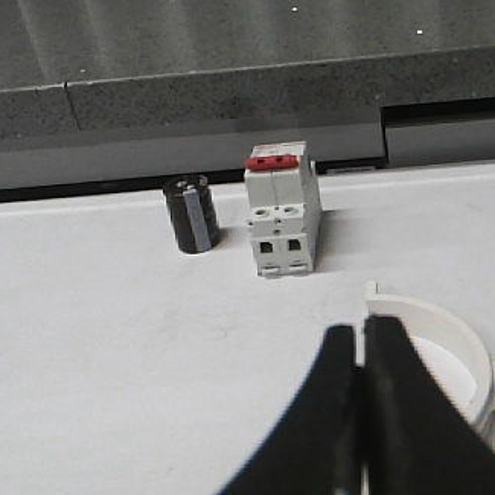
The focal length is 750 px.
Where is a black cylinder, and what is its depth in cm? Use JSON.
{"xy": [186, 192], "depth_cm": 49.5}
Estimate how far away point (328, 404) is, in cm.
8.7
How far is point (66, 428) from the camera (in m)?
0.373
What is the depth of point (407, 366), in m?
0.096
